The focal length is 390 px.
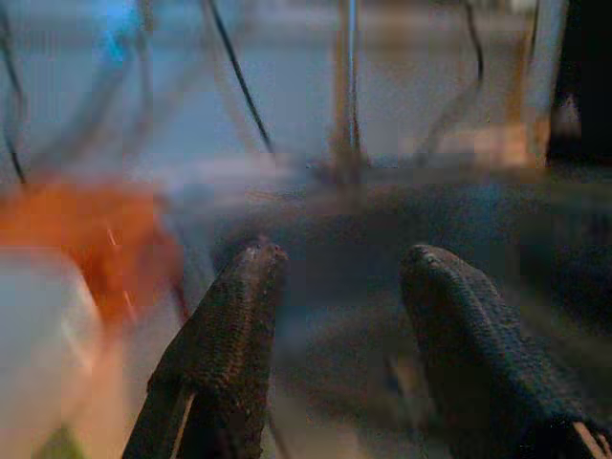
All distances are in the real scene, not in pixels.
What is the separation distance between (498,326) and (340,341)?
0.458 meters

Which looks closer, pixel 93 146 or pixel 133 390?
pixel 133 390

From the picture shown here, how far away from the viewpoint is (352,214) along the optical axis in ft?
1.691

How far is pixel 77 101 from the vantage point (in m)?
0.424

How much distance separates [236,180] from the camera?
1.746 feet

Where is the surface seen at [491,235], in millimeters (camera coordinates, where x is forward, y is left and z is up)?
(570, -267, -2)

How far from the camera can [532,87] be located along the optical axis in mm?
591

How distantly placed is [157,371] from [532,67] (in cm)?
68.3

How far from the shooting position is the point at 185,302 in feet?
0.893

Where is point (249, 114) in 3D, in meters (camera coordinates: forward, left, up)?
(0.514, 0.081, 0.159)

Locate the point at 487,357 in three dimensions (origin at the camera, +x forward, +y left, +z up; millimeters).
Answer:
(62, -28, -20)

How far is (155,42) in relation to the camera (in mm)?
434

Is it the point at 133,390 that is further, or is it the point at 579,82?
the point at 579,82

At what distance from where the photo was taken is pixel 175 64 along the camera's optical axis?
17.89 inches

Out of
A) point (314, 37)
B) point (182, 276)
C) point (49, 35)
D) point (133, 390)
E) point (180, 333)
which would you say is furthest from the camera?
point (314, 37)

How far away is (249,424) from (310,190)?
0.483 meters

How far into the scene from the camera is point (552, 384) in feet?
0.186

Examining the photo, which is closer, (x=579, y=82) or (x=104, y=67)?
(x=104, y=67)

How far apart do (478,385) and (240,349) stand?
0.040 meters

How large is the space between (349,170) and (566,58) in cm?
33.8

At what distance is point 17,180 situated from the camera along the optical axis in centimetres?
42.4

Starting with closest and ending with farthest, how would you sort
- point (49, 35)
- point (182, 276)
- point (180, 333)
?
point (180, 333) < point (182, 276) < point (49, 35)

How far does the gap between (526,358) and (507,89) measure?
746 millimetres
